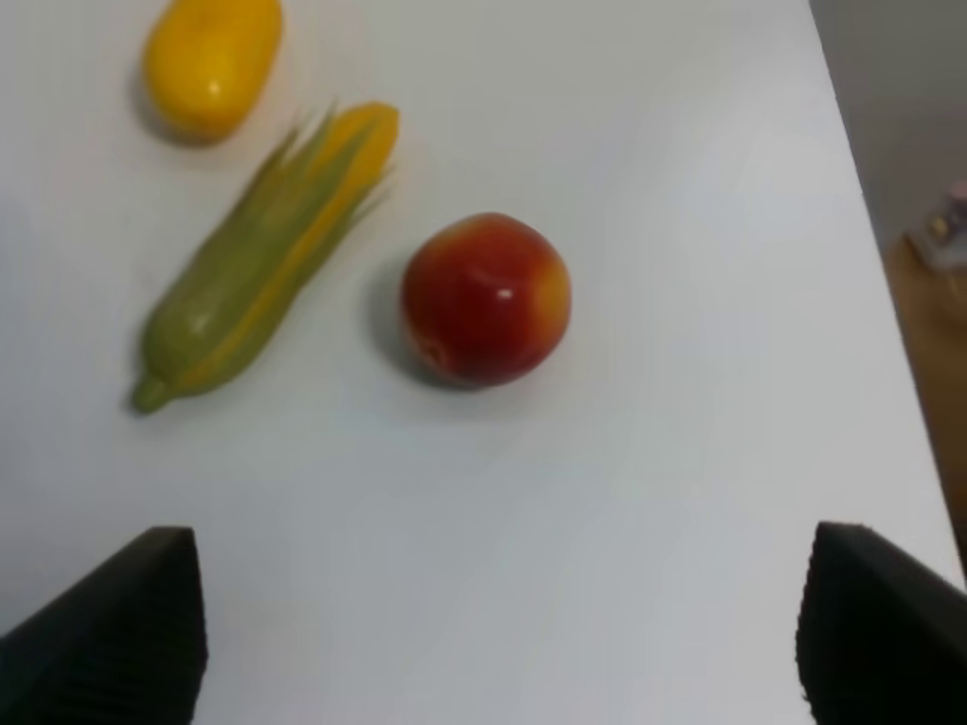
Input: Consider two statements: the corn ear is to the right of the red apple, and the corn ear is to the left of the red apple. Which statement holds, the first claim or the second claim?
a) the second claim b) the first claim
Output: a)
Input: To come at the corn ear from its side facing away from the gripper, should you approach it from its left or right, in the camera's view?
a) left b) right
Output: a)
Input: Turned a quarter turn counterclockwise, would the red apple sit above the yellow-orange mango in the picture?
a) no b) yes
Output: b)
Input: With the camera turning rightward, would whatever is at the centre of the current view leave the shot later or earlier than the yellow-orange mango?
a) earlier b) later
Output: b)
